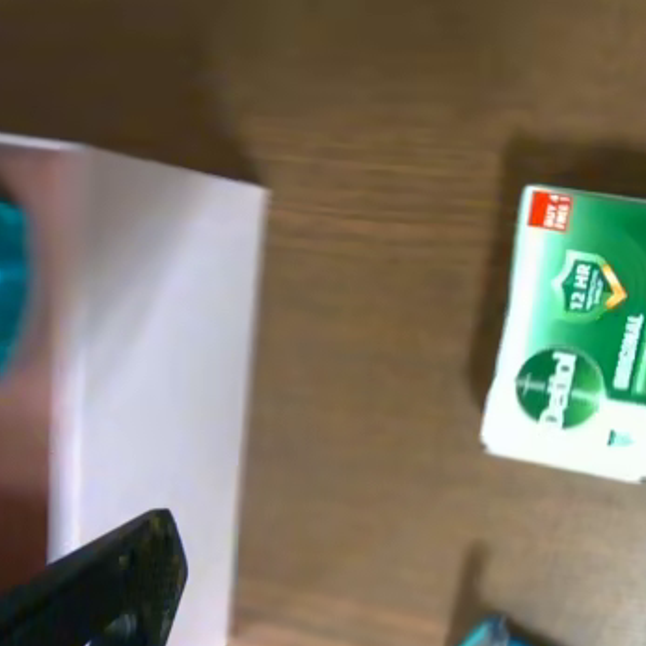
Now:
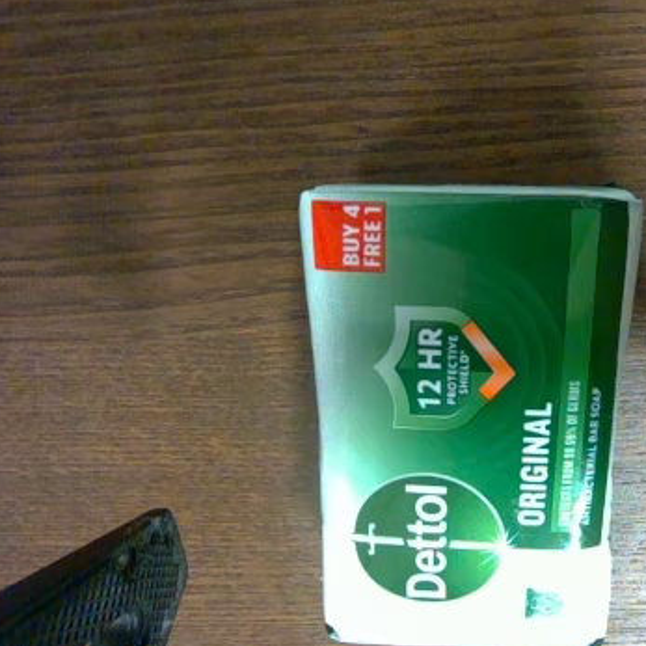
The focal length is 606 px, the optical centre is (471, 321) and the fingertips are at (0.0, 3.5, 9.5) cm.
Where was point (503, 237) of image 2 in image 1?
[631, 222]
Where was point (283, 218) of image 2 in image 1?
[490, 204]
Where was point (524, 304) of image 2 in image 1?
[637, 259]
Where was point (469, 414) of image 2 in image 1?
[596, 315]
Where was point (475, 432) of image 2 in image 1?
[598, 327]
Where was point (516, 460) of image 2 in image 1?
[618, 346]
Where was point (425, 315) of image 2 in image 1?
[583, 257]
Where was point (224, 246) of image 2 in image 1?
[451, 215]
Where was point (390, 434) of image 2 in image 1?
[550, 321]
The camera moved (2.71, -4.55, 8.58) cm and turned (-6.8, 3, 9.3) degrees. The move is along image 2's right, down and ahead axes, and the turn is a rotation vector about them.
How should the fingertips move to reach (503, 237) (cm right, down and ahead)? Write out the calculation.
Same point in image 1: (631, 222)
Lens distortion: small
Corrected for the turn = (631, 222) rotated by (6.8, -3, -9.3) degrees = (578, 126)
Shift in y = 126 - 237 = -111 px
Pixels from centre = 126 - 321 = -195 px
Depth = (focal length * move down - pixels from centre * move ahead) / shift = (606 * (-4.55) - (-195) * 8.58) / (-111) = (-2757.3 - (-1673.1)) / (-111) = -1084.2 / (-111) = 9.8 cm
Right of the camera = (x - centre x) * depth / focal length = (503 - 471) * 9.8 / 606 = 0.5 cm
Down from the camera = (y - centre y) * depth / focal length = (237 - 321) * 9.8 / 606 = -1.4 cm
Offset = (right, down, depth) - fingertips = (0.5, -1.4, 9.8) - (0.0, 3.5, 9.5) = (0.5, -4.9, 0.3) cm
Between the fingers? no
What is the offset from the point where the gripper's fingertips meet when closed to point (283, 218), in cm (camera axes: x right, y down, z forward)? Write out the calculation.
Same point in image 1: (490, 204)
Lens distortion: small
Corrected for the turn = (490, 204) rotated by (6.8, -3, -9.3) degrees = (433, 129)
Shift in x = 433 - 283 = 150 px
Pixels from centre = 433 - 471 = -38 px
Depth = (focal length * move right - pixels from centre * move ahead) / shift = (606 * 2.71 - (-38) * 8.58) / 150 = (1642.26 - (-326.04)) / 150 = 1968.3 / 150 = 13.1 cm
Right of the camera = (x - centre x) * depth / focal length = (283 - 471) * 13.1 / 606 = -4.1 cm
Down from the camera = (y - centre y) * depth / focal length = (218 - 321) * 13.1 / 606 = -2.2 cm
Offset = (right, down, depth) - fingertips = (-4.1, -2.2, 13.1) - (0.0, 3.5, 9.5) = (-4.1, -5.7, 3.6) cm
Between the fingers? no
